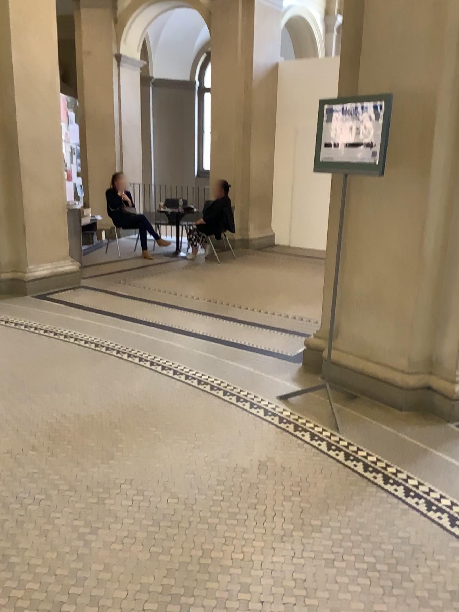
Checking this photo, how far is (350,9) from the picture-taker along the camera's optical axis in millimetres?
3331

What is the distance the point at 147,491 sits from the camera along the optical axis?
2.49 metres

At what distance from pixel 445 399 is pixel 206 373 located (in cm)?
159

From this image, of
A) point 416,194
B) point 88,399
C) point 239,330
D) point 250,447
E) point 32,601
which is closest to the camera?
point 32,601

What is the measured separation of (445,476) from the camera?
2645 mm

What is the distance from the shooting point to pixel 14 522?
2260mm

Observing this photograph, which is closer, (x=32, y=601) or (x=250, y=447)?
(x=32, y=601)

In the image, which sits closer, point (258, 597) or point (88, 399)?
point (258, 597)

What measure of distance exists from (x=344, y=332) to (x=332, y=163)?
48.6 inches

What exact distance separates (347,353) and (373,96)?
164 cm

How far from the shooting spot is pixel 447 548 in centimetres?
216

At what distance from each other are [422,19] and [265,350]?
2489 millimetres

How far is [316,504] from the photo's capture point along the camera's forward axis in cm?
243

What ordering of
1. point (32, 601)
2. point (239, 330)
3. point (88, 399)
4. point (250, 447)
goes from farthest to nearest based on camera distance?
point (239, 330) > point (88, 399) > point (250, 447) > point (32, 601)

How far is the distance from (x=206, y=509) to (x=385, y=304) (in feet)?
5.84

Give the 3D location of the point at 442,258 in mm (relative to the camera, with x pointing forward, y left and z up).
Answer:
(3260, -1277, 286)

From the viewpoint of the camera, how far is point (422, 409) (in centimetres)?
333

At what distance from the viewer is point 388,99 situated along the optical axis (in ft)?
9.98

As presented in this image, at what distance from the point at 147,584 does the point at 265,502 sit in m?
0.67

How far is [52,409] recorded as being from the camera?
129 inches

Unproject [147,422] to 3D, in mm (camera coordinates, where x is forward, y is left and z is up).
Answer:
(3155, 471, -671)

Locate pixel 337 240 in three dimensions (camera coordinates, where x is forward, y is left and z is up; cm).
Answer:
(366, -72, 44)

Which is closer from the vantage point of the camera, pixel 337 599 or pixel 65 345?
pixel 337 599
